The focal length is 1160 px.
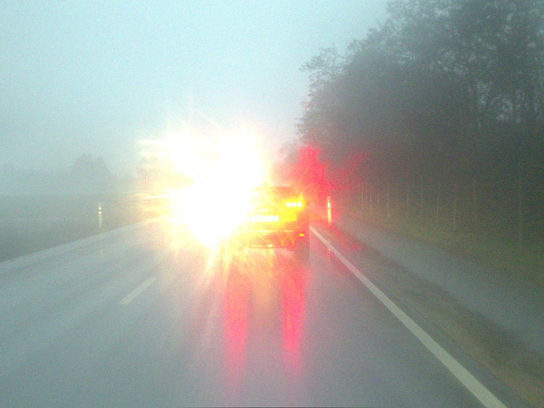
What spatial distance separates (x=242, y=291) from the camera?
21.7m

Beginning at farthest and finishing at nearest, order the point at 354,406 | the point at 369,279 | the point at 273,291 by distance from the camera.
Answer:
1. the point at 273,291
2. the point at 369,279
3. the point at 354,406

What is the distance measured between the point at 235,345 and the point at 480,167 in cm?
2338

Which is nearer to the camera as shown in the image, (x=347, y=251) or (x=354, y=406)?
(x=354, y=406)

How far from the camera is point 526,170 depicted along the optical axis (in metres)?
39.2

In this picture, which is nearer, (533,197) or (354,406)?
(354,406)

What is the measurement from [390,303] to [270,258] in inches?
264

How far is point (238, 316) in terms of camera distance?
2156 centimetres

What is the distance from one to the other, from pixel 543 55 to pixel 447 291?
73.0ft

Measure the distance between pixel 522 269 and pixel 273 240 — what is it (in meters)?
5.33

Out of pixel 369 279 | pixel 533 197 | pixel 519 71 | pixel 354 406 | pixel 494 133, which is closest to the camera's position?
pixel 354 406

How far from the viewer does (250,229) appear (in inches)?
856

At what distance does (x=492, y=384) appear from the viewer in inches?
342

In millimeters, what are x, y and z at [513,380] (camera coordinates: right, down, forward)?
(2026, 1475, 9783)

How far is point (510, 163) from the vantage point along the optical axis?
39978 mm

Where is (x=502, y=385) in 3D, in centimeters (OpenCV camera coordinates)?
(186, 146, 945)

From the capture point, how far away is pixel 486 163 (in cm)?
4278

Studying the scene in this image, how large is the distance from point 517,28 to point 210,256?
2047 cm

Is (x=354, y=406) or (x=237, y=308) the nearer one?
(x=354, y=406)

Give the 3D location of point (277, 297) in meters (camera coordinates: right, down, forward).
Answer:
(0.10, 1.73, 21.81)

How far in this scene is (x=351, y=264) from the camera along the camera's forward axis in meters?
21.9

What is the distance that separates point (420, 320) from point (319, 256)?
29.4ft

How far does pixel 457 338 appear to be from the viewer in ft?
41.3
